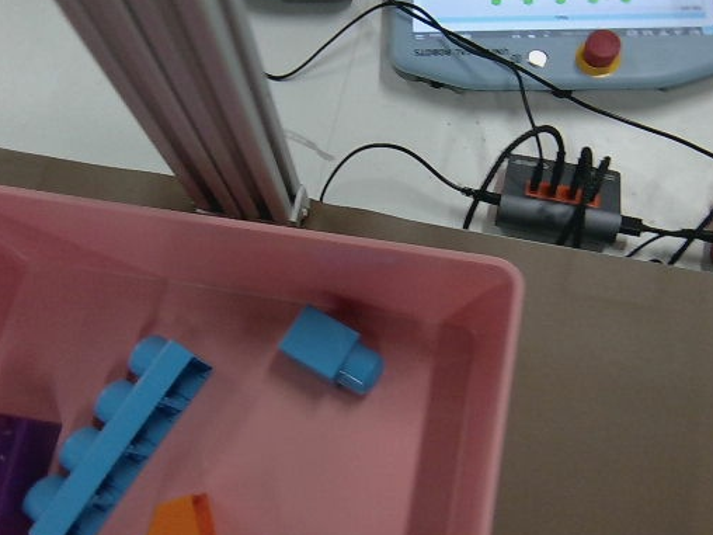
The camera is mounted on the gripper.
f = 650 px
Checking: how far is the surface at x=469, y=235 from my camera right now? Use metres. Number only. -> 0.426
Where along the depth axis is the surface at x=614, y=13, counting from the camera? Use metres. Number only. -> 0.566
Is the surface at x=82, y=27 less than 0.2 metres from the camera? -> No.
Tell me the distance from the camera to the surface at x=185, y=528. Use metres. Number only. -> 0.348
Along the viewing direction, how far away is the surface at x=131, y=388? Use metres. Number only. -> 0.384
How much distance separates the camera from the surface at x=37, y=288? Use metres. Number only. -> 0.433
Looking at this photo, what's the depth of the surface at x=149, y=277? Use metres. Number only. -> 0.429
